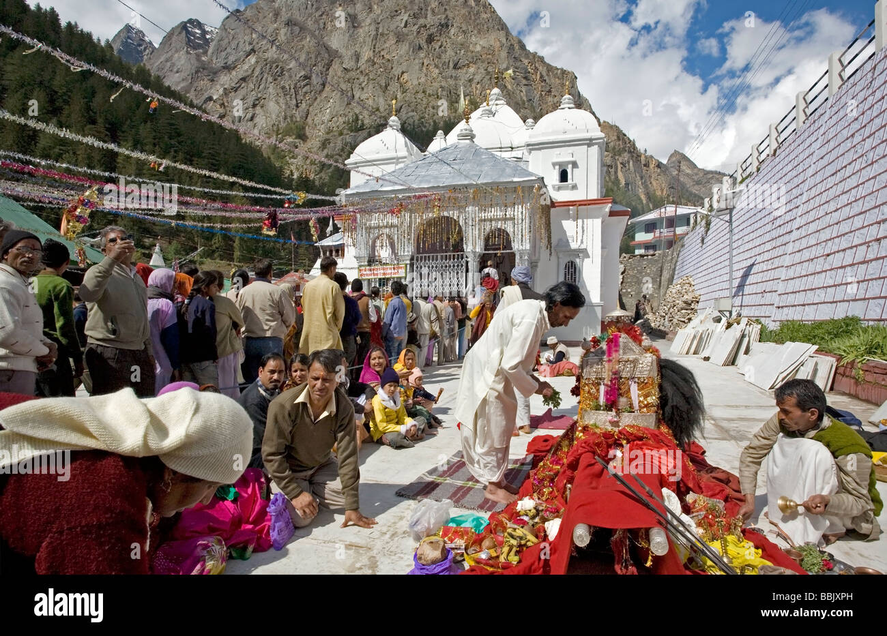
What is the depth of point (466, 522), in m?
3.037
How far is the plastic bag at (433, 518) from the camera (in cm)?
293.9
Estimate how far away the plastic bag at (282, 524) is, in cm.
290.8
